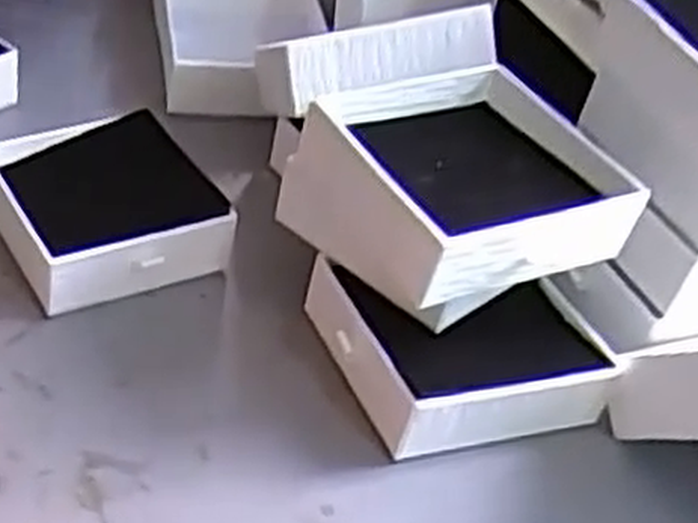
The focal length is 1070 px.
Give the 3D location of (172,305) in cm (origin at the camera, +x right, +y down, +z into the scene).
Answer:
(-7.7, 1.9, 46.2)

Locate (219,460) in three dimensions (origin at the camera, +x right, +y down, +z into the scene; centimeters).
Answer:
(-4.9, 7.5, 39.9)

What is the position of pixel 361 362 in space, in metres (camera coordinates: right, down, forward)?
(0.002, 0.040, 0.436)

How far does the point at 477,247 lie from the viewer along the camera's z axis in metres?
0.378

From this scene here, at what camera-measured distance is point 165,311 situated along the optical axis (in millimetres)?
458

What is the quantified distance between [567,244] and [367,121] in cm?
8.9

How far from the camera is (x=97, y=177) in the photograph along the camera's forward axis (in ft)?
1.616

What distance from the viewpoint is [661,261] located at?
0.450 meters

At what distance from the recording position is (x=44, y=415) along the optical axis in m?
0.396

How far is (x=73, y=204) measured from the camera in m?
0.487

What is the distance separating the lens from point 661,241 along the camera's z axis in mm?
444

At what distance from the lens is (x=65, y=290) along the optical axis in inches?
16.98

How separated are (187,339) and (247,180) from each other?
0.422 ft

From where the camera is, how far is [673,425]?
42.4 centimetres
